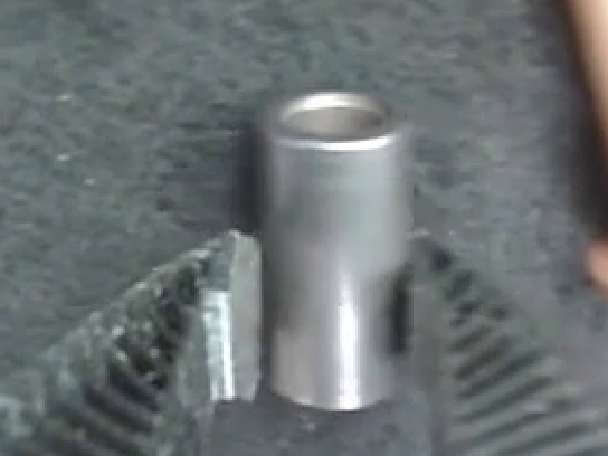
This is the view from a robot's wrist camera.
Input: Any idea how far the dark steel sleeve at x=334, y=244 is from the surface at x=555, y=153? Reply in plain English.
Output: Best guess: 3.7 centimeters.
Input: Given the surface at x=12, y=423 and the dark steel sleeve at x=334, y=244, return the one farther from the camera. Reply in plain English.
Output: The dark steel sleeve at x=334, y=244 is deeper.
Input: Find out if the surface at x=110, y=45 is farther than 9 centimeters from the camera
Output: Yes
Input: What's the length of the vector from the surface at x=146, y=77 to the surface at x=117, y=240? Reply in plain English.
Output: Approximately 2.5 centimeters.
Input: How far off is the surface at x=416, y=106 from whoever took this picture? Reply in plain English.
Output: 13.6 centimeters or so.
